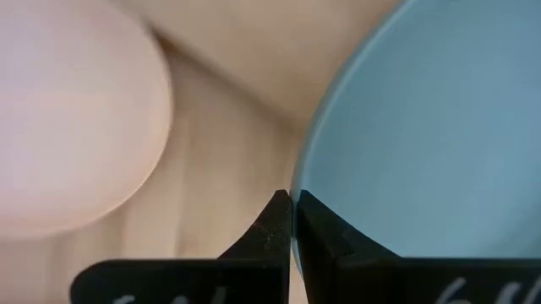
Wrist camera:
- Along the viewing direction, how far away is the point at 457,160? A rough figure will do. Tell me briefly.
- The point at 457,160 sits about 14 cm away.
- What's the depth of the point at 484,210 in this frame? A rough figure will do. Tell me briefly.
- The point at 484,210 sits about 15 cm away.
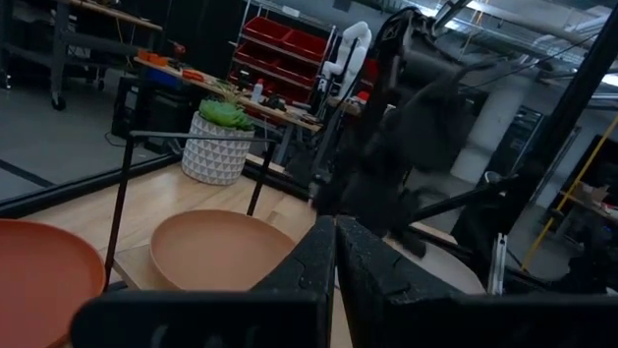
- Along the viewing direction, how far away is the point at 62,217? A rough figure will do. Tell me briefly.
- The point at 62,217 sits about 43 cm away.
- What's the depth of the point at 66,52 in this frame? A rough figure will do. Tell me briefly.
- The point at 66,52 sits about 337 cm away.
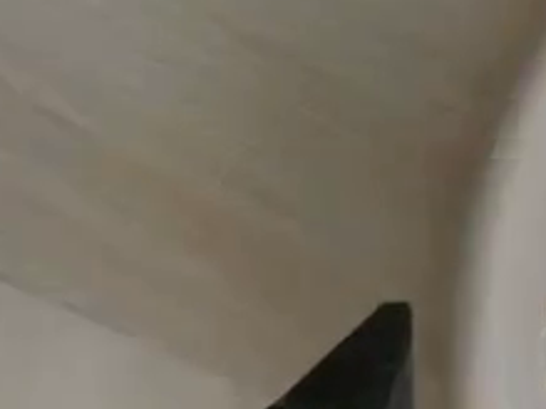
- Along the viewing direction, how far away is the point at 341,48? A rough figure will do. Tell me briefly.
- The point at 341,48 sits about 14 cm away.
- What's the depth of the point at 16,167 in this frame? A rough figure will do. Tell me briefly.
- The point at 16,167 sits about 14 cm away.
